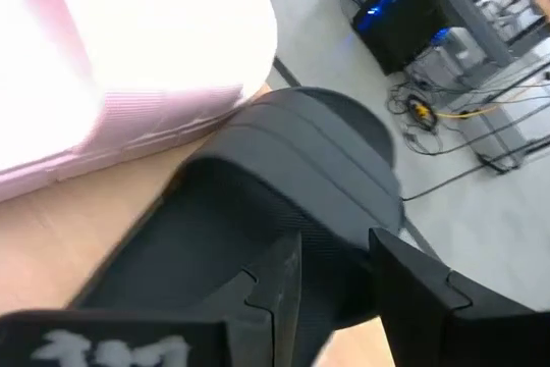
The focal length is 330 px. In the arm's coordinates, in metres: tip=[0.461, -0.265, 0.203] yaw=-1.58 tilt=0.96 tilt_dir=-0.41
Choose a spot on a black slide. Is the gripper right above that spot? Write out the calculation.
Black slide: pixel (279, 194)
Going straight down, the gripper lands at: (324, 246)
Gap right in the image ≈ -0.018 m
Gap up in the image ≈ 0.016 m
Image right, in the arm's axes = (cos(yaw), sin(yaw)) = (cos(-1.58), sin(-1.58)) = (-0.009, -1.000)
Image up, in the arm's axes = (-sin(yaw), cos(yaw)) = (1.000, -0.009)
Move = gap right × image right + gap up × image up = -0.018 × (-0.009, -1.000) + 0.016 × (1.000, -0.009) = (0.016, 0.018) m
New position = tip + move = (0.461, -0.265) + (0.016, 0.018) = (0.477, -0.247) m
Length of the move = √(0.016² + 0.018²) = 0.024 m
Lined up (within 0.02 m)? 0.024 ≥ 0.02, so no
